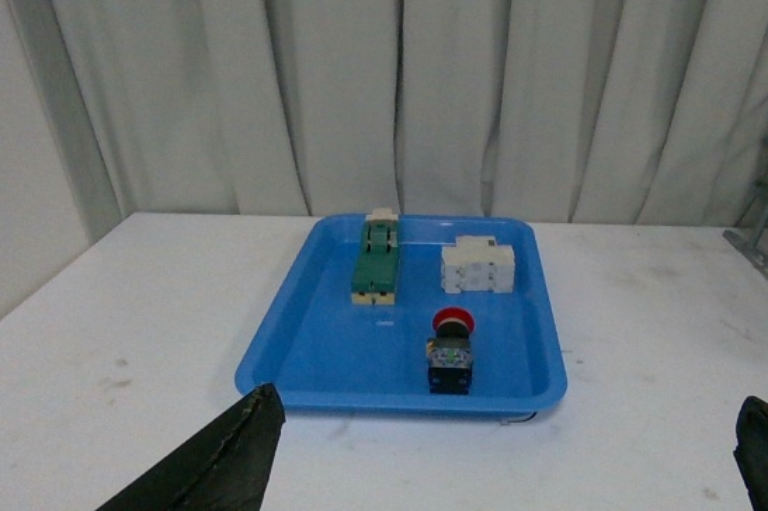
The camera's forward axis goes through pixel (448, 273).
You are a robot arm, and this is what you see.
Taking the point where the gripper's fingers meet when closed as the origin, give the x, y, z location of the button in centimetres along the camera axes, x right, y down, z forward. -0.8, 4.0, 36.6
